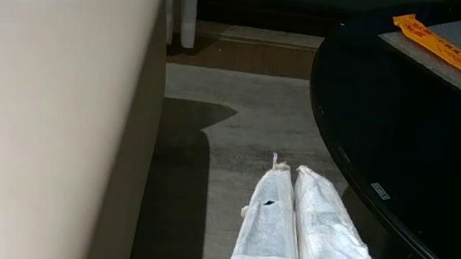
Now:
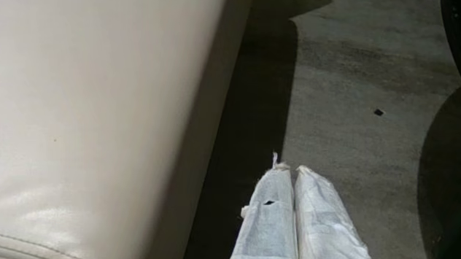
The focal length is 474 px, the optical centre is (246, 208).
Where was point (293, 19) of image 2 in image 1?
[204, 130]
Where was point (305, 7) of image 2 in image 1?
[213, 119]
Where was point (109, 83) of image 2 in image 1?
[21, 190]
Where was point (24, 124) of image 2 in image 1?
out of view
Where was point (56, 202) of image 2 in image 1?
out of view
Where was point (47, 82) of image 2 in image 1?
out of view
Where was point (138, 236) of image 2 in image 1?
out of view
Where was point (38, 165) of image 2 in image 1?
out of view
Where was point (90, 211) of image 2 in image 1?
out of view
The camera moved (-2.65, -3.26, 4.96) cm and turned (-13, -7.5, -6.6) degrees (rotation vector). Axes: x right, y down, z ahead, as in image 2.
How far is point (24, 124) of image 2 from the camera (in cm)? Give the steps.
Match in image 1: out of view, so can't triangulate
Depth by eye ~ 35.9 cm
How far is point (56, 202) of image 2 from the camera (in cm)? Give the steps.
Match in image 1: out of view, so can't triangulate
Depth by eye ~ 33.1 cm
